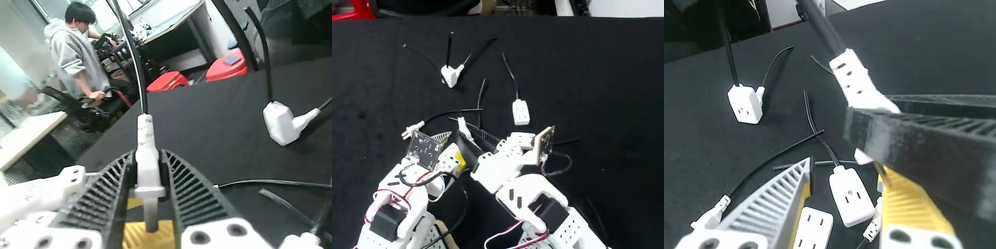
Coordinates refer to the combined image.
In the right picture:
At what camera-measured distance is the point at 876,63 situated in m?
0.390

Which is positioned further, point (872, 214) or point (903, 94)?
point (903, 94)

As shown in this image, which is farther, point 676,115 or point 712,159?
point 676,115

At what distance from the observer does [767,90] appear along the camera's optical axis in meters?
0.359

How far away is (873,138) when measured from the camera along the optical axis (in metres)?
0.083

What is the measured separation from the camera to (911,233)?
7.3cm

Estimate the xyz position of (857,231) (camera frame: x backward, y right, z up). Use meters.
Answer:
(-0.227, 0.032, -0.105)

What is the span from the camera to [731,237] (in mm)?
71

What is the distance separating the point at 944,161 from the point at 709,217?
0.759 ft

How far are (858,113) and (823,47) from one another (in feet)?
1.178

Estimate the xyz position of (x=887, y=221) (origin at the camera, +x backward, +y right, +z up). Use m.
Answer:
(-0.084, 0.023, -0.035)

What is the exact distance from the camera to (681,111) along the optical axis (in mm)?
337

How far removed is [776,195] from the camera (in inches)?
3.74

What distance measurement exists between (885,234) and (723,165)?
0.248 m

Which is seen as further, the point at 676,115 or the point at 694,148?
the point at 676,115

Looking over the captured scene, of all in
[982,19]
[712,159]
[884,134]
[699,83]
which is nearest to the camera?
[884,134]

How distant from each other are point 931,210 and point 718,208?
0.216 m

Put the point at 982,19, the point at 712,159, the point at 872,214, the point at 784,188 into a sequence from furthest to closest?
1. the point at 982,19
2. the point at 712,159
3. the point at 872,214
4. the point at 784,188

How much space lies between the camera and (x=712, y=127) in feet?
1.041

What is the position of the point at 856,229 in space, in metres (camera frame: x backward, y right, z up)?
(-0.228, 0.031, -0.104)

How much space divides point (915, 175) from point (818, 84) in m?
0.305

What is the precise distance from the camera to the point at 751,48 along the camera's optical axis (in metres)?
0.428

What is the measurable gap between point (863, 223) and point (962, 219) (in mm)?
97
